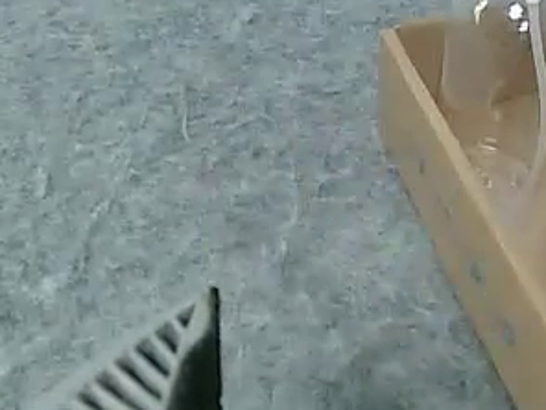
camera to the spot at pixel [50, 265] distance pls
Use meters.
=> Approximately 0.307 meters.
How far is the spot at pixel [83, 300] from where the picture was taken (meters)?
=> That's 0.295 meters.
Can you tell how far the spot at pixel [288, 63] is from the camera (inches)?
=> About 14.2 inches from the camera.
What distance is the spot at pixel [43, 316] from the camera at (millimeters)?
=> That's 293 millimeters.
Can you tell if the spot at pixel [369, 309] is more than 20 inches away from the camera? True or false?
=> False.
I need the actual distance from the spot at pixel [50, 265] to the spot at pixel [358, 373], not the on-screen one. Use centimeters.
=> About 11.9 centimeters.
